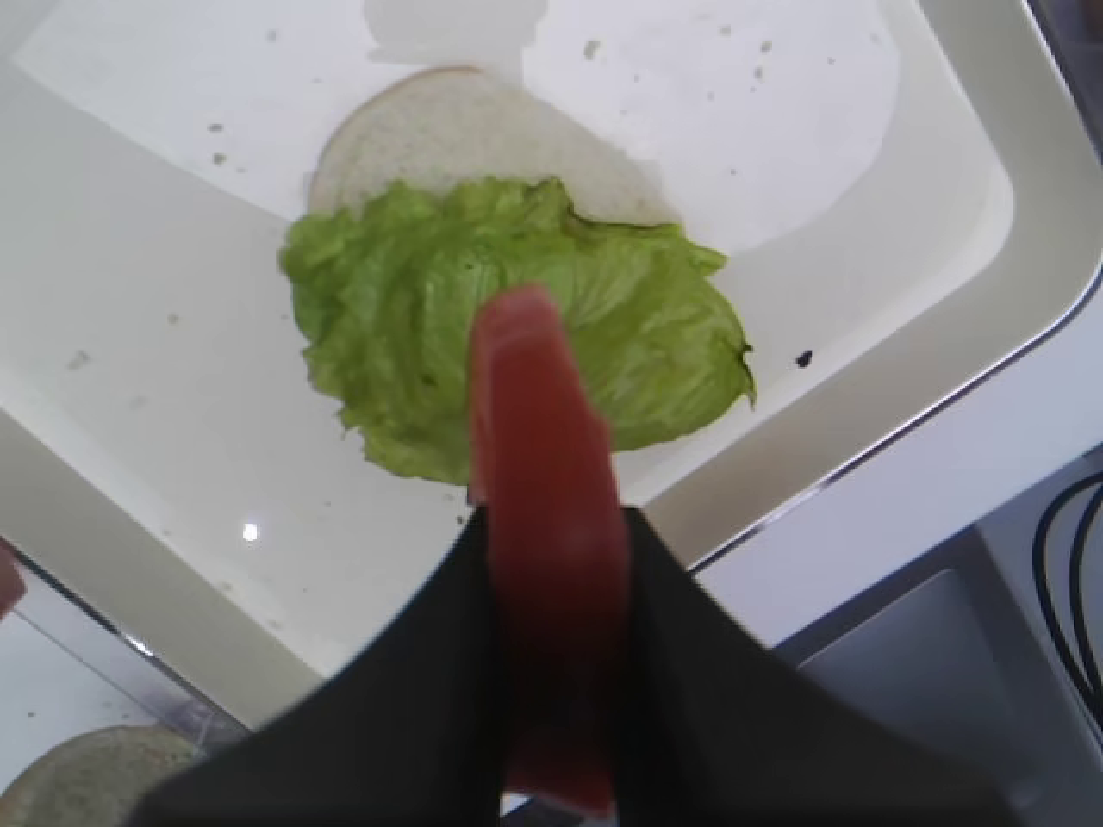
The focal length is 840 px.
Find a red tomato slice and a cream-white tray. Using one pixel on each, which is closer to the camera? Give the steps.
Red tomato slice: pixel (536, 395), depth ≈ 10.4 cm
Cream-white tray: pixel (138, 345), depth ≈ 20.8 cm
Comparison: 10.4 < 20.8
Answer: red tomato slice
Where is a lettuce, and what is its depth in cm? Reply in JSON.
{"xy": [655, 328], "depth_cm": 18.3}
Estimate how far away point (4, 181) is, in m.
0.191
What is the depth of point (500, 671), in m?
0.092
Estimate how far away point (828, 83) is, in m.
0.197
